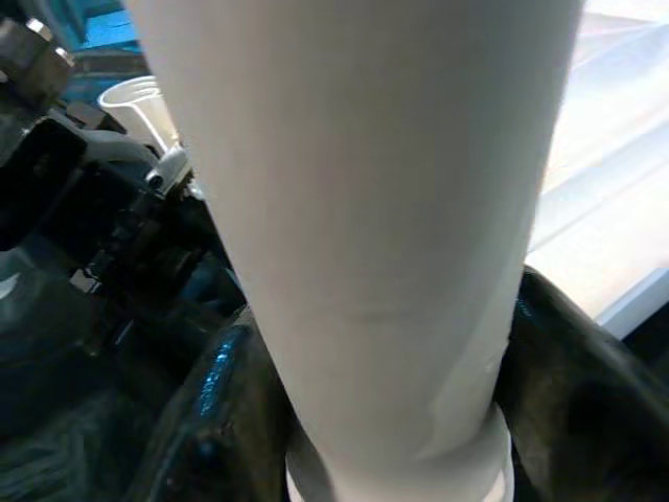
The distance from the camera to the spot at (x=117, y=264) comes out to 0.14 m.
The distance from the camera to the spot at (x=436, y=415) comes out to 0.06 m.
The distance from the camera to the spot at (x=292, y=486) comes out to 0.07 m.
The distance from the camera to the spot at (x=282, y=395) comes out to 0.06 m.
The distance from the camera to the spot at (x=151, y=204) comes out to 0.14 m.
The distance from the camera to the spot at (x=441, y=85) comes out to 0.04 m.
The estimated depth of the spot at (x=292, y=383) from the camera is 0.06 m.
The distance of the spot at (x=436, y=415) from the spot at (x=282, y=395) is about 0.02 m.
